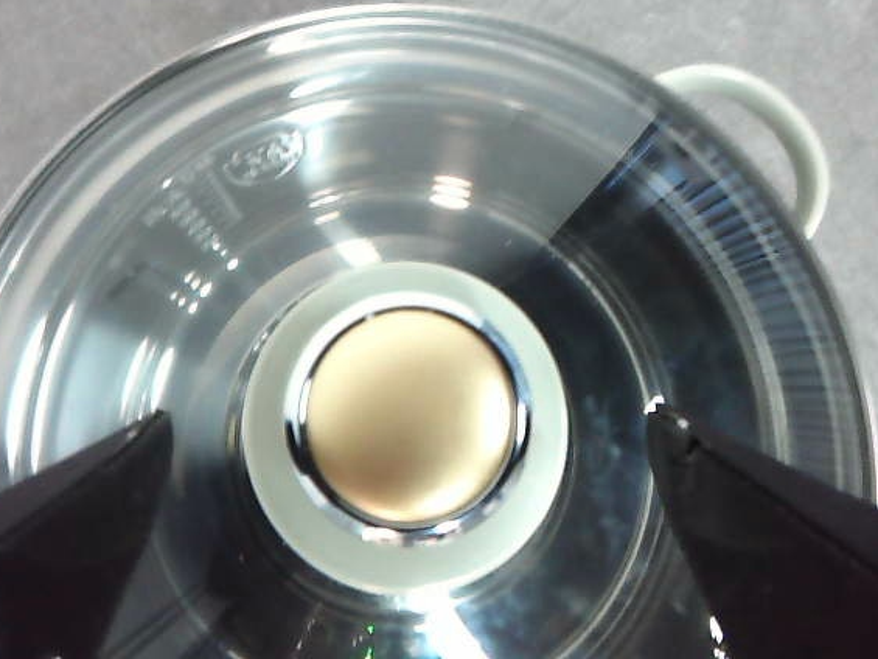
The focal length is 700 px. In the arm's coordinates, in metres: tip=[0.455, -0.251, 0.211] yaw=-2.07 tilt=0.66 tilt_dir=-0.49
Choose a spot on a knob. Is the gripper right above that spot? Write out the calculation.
Knob: pixel (407, 414)
Going straight down, the gripper lands at: (410, 433)
Offset right in the image ≈ 0.000 m
Offset up in the image ≈ 0.004 m
Image right, in the arm's axes = (cos(yaw), sin(yaw)) = (cos(-2.07), sin(-2.07)) = (-0.479, -0.878)
Image up, in the arm's axes = (-sin(yaw), cos(yaw)) = (0.878, -0.479)
Move = offset right · image right + offset up · image up = 0.000 · (-0.479, -0.878) + 0.004 · (0.878, -0.479) = (0.004, -0.002) m
Target = tip + move = (0.455, -0.251) + (0.004, -0.002) = (0.459, -0.253) m
Distance to move = √(0.004² + (-0.002)²) = 0.004 m
Lined up (within 0.02 m)? 0.004 < 0.02, so yes
